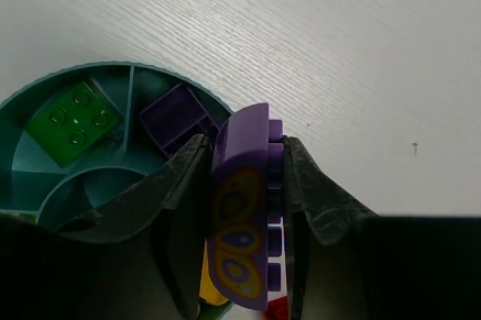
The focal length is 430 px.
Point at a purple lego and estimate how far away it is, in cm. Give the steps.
Pixel: (176, 116)
Opposite edges: (153, 141), (203, 106)
Size in pixels = √((203 - 153)² + (141 - 106)²) = 61 px
True size ≈ 3.1 cm
Distance = focal length × true size / size in pixels = 430 × 3.1 / 61 = 21.9 cm
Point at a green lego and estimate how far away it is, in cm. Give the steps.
Pixel: (66, 127)
Opposite edges: (43, 147), (103, 96)
Size in pixels = √((103 - 43)² + (147 - 96)²) = 79 px
True size ≈ 4.6 cm
Distance = focal length × true size / size in pixels = 430 × 4.6 / 79 = 25.0 cm
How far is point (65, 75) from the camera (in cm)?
20.8
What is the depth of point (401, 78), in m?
0.33
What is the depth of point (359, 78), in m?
0.33
